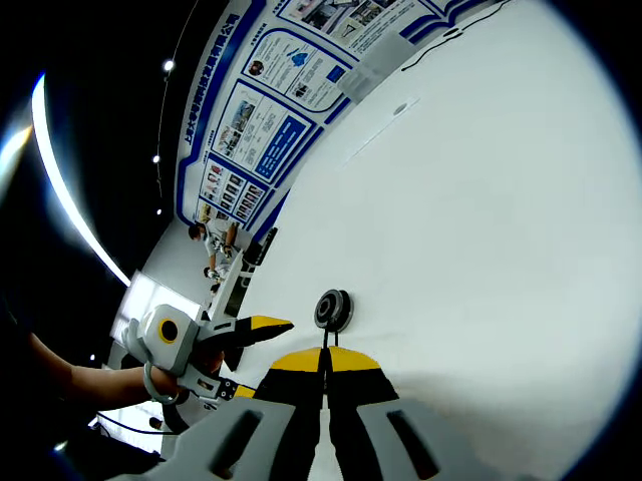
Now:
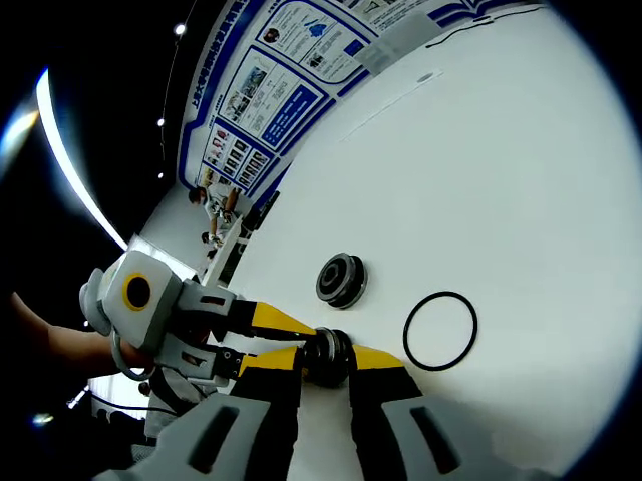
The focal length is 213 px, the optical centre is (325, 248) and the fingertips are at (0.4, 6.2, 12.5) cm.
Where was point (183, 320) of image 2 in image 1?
[201, 350]
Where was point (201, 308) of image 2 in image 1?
[215, 334]
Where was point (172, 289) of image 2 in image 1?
[192, 328]
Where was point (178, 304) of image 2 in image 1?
[197, 338]
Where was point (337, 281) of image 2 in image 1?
[329, 312]
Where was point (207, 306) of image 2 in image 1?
[219, 331]
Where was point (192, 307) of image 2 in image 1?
[208, 336]
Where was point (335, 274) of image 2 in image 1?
[328, 306]
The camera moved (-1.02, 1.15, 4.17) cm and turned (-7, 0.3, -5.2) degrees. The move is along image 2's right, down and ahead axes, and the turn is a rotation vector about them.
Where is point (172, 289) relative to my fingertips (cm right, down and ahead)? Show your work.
Same point in image 1: (192, 328)
Lens distortion: too large to triangulate
Depth ≈ 14.3 cm
Right of the camera ≈ -12.8 cm
Down from the camera ≈ 3.4 cm
From the fingertips = (right, down, depth) - fingertips = (-12.8, 3.4, 14.3) - (0.4, 6.2, 12.5) = (-13.2, -2.8, 1.8) cm
If I closed now, would that point be between the fingertips? no
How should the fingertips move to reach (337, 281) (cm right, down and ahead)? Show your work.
Same point in image 1: (329, 312)
Lens distortion: small
Without the rotation = (329, 312) rotated by (7, -0.3, 5.2) degrees = (323, 285)
Disparity in x = 323 - 337 = -14 px
Pixels from centre = 323 - 325 = -2 px
Depth = (focal length × move right - pixels from centre × move ahead) / disparity = (213 × (-1.02) - (-2) × 4.17) / (-14) = (-217.26 - (-8.34)) / (-14) = -208.92 / (-14) = 14.9 cm
Right of the camera = (x - centre x) × depth / focal length = (337 - 325) × 14.9 / 213 = 0.8 cm
Down from the camera = (y - centre y) × depth / focal length = (281 - 248) × 14.9 / 213 = 2.3 cm
From the fingertips = (right, down, depth) - fingertips = (0.8, 2.3, 14.9) - (0.4, 6.2, 12.5) = (0.4, -3.9, 2.4) cm
If I closed now, would that point be between the fingertips? no
